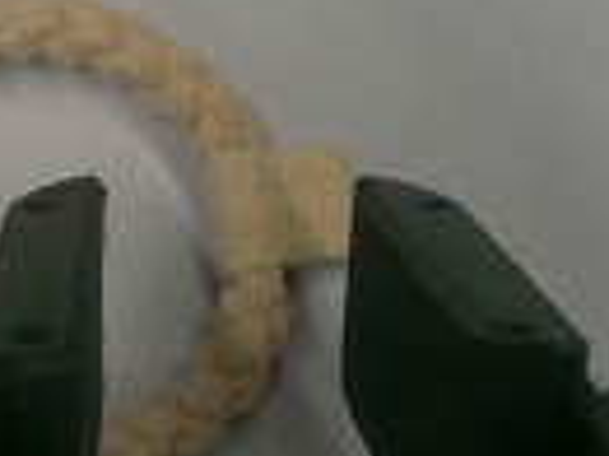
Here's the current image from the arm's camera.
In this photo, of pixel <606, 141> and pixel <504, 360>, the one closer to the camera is pixel <504, 360>.
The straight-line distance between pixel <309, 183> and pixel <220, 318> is 0.7 inches.
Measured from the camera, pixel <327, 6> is 5.0 inches away.
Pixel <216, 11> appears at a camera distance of 4.9 inches.
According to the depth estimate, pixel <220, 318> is 4.5 inches from the camera.
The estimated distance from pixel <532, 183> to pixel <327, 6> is 1.3 inches.
